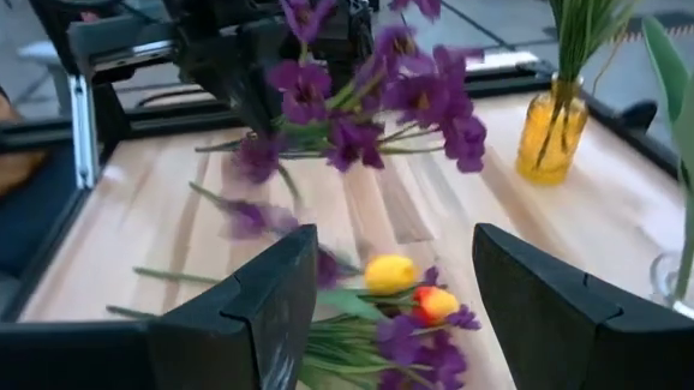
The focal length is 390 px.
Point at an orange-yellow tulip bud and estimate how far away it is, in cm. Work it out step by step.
Location: (390, 273)
Edges: (364, 274), (418, 274)
Size in pixels = 418 − 364 = 54 px
Actual size ≈ 5.0 cm
Depth = focal length × actual size ÷ size in pixels = 390 × 5.0 ÷ 54 = 36.1 cm
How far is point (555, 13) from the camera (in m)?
0.383
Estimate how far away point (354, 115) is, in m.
0.199
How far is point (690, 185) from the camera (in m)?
0.167
